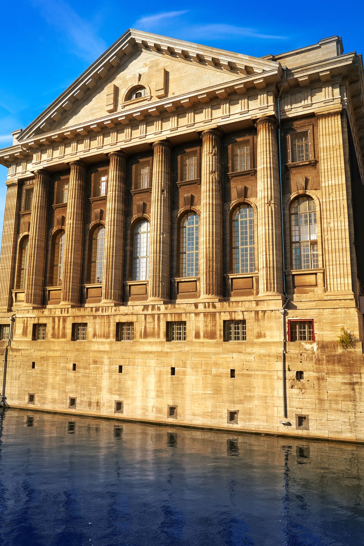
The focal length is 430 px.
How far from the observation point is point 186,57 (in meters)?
32.8

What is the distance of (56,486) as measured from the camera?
15.6m

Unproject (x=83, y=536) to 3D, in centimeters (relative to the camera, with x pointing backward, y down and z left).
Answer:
(-1160, 711, 266)

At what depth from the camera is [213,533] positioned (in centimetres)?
1182

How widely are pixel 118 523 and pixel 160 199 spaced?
23.4 meters

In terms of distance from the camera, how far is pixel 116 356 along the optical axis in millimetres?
30759

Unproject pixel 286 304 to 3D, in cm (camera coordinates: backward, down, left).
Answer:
(-2675, 198, -644)

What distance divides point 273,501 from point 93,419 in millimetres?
18768

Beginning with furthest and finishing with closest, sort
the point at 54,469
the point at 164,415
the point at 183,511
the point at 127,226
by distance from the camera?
1. the point at 127,226
2. the point at 164,415
3. the point at 54,469
4. the point at 183,511

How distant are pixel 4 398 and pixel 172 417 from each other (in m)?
16.4

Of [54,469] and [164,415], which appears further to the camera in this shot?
[164,415]

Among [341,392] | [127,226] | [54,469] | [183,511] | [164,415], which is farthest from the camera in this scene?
[127,226]

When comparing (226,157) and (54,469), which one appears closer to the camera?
(54,469)

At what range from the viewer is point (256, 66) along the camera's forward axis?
2918 cm

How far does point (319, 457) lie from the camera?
65.3 ft

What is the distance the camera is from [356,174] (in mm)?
33722

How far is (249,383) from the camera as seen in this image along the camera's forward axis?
85.2ft

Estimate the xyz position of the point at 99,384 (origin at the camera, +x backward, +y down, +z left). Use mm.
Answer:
(-31063, 8000, 5906)

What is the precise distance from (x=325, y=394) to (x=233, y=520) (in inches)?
507

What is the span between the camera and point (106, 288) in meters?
32.9

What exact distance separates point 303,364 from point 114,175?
20.4 m

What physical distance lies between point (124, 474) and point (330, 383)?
1263 centimetres
